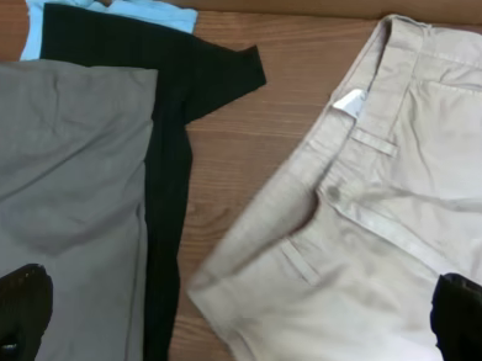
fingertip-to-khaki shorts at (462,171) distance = 43.8 cm
